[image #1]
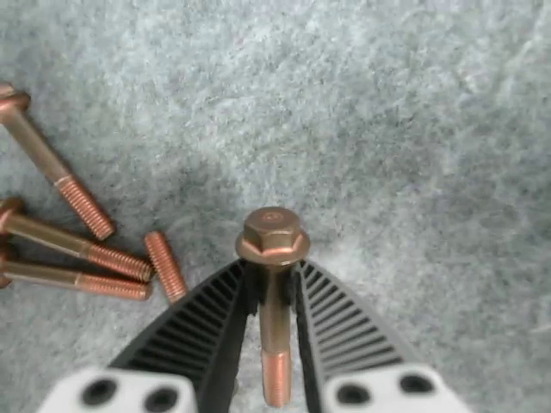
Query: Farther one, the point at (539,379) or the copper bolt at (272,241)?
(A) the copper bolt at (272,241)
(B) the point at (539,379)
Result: B
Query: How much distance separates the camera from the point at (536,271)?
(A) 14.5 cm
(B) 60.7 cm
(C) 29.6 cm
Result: A
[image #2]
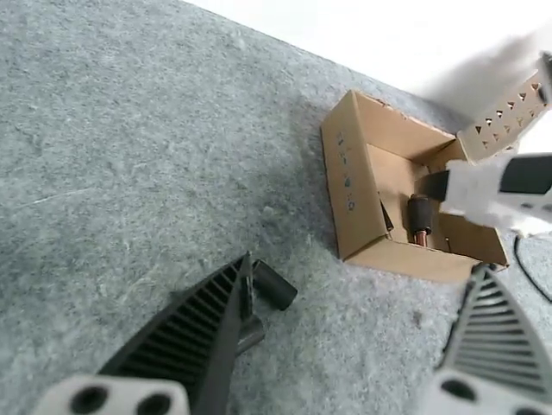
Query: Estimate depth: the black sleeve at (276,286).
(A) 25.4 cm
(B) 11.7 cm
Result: A
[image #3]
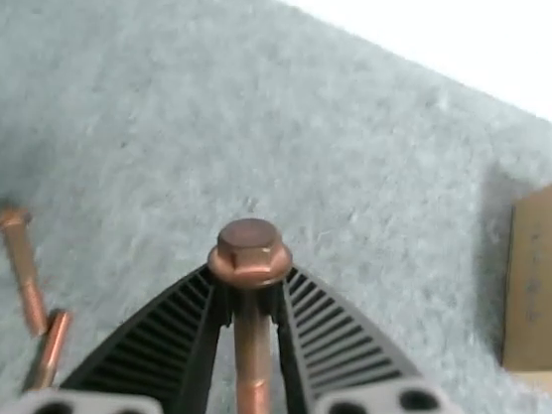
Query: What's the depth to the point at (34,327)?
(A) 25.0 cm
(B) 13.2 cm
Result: A
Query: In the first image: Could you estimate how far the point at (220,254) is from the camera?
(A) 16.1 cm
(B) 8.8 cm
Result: A
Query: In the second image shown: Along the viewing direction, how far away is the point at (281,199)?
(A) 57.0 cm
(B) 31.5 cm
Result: B
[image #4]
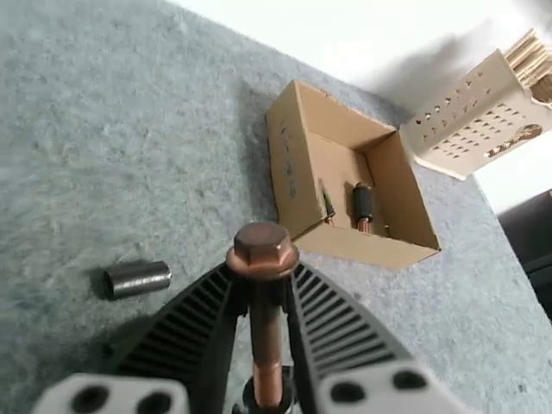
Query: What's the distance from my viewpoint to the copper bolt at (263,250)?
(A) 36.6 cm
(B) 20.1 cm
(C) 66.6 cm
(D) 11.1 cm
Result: D
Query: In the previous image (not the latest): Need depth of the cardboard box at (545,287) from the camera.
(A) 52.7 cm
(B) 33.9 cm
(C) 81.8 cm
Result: B
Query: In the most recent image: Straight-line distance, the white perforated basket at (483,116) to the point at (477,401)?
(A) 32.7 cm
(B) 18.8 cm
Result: A
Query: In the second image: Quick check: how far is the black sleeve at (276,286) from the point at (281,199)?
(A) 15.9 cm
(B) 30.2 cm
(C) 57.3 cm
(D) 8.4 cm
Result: D
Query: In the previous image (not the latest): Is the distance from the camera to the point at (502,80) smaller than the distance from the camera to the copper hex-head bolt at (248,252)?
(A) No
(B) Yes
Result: A
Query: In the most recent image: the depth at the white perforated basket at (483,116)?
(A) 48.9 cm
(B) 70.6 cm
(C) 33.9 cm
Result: A
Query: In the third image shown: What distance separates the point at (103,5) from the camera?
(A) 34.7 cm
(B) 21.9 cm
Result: A
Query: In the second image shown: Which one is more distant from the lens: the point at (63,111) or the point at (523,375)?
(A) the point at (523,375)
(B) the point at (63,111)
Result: B
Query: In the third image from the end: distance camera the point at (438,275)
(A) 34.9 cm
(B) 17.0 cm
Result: A
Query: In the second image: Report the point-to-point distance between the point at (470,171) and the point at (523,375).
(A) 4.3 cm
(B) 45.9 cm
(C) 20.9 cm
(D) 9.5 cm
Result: C
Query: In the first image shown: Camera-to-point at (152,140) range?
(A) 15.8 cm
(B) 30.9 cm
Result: A
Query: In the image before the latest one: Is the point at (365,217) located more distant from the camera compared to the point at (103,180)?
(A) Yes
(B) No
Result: A
